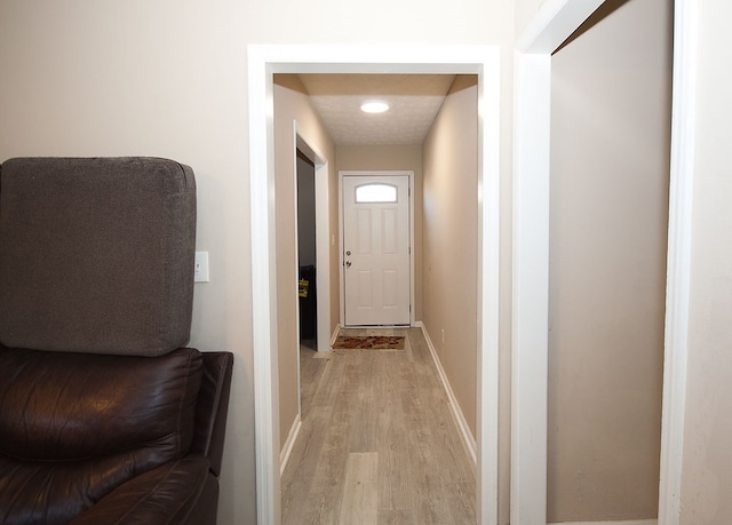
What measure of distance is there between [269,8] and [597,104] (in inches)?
55.3

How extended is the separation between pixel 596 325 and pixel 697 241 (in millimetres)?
1103

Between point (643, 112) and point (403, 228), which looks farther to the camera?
point (403, 228)

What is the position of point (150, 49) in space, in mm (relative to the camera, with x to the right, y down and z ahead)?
(-845, -834, 1576)

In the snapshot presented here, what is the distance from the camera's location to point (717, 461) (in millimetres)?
729

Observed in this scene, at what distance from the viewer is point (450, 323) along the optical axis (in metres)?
3.29

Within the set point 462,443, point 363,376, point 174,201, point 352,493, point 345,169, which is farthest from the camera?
point 345,169

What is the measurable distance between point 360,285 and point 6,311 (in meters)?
4.48

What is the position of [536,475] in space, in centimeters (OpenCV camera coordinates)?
(68, 85, 161)

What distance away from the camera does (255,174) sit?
1.58 m

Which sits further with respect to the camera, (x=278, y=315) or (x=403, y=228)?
(x=403, y=228)

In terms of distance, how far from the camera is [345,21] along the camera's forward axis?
5.17ft

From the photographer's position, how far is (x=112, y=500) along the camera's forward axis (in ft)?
3.56

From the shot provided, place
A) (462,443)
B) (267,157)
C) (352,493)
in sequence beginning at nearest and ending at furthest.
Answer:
1. (267,157)
2. (352,493)
3. (462,443)

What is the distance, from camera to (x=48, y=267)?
53.9 inches

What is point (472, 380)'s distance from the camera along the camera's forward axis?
7.88 ft

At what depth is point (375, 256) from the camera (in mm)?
5684

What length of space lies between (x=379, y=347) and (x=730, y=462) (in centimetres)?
412

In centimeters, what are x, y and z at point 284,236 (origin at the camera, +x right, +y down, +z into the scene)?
(-52, -17, 255)

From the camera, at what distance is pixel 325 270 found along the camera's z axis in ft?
15.2

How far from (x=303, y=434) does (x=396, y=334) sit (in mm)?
2679

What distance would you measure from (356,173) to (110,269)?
4420mm

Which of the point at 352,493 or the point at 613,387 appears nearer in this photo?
the point at 613,387
